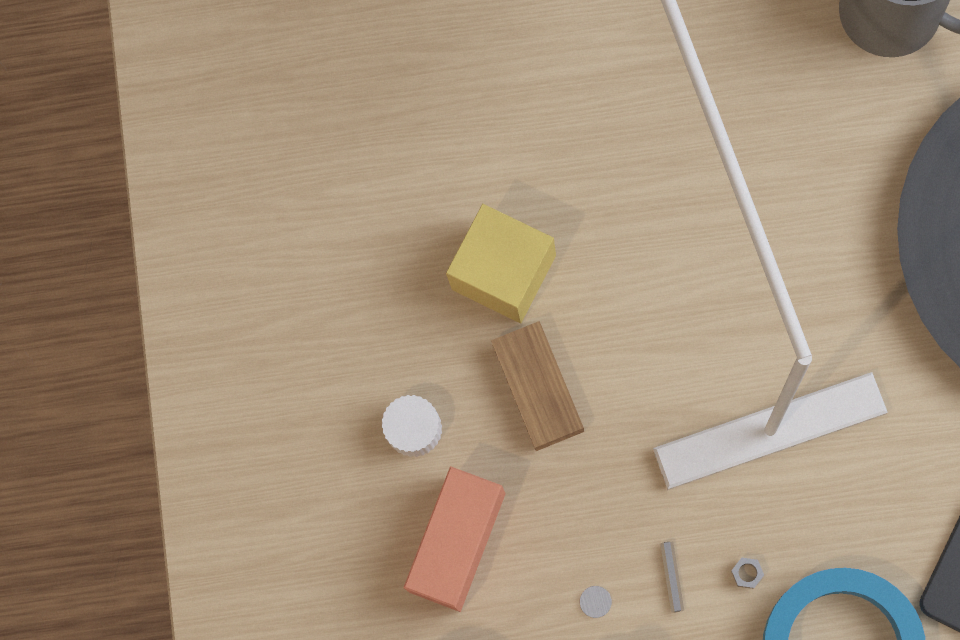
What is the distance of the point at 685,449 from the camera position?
144.2 cm

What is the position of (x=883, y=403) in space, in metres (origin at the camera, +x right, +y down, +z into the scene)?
(0.277, 0.057, 1.441)

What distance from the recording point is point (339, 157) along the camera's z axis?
1.513 meters

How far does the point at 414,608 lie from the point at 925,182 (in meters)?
0.462

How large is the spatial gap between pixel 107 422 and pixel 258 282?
84.2 cm

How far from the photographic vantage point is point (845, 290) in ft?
4.821

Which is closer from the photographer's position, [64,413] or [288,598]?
[288,598]

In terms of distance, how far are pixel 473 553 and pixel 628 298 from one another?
21.8 centimetres

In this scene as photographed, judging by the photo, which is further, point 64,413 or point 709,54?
point 64,413

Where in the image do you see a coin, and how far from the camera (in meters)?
(595, 601), 1.436 meters

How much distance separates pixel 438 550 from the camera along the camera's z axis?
1.402 meters

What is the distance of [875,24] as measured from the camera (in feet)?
4.748

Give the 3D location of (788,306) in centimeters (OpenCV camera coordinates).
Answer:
(17.3, -0.8, 117.6)

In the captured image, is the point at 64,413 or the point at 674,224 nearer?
the point at 674,224

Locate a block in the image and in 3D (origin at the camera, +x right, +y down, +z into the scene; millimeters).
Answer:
[501, 263], at (15, -39, 1433)

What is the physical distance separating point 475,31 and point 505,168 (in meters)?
0.106

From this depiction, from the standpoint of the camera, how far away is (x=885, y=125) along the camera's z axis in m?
1.491

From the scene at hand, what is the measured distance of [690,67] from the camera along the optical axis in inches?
47.56

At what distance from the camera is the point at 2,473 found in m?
2.287
